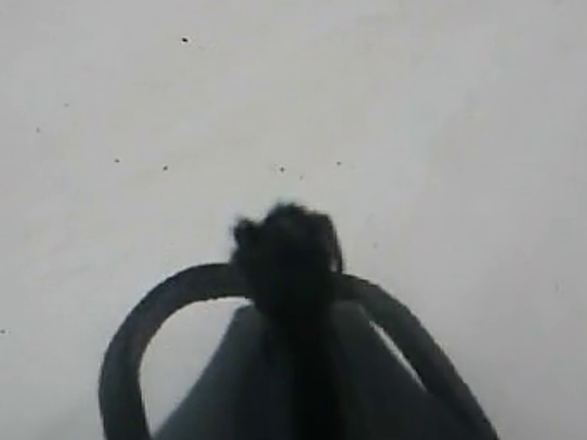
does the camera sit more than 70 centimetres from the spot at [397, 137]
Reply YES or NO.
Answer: NO
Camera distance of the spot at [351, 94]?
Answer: In camera coordinates, the spot at [351, 94] has a depth of 38.2 centimetres.
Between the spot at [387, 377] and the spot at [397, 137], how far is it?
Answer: Between the spot at [397, 137] and the spot at [387, 377], the distance is 29.5 centimetres.
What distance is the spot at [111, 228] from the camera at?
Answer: The z-distance from the camera to the spot at [111, 228] is 28.9 centimetres.
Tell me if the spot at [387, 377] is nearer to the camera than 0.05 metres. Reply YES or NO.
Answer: NO
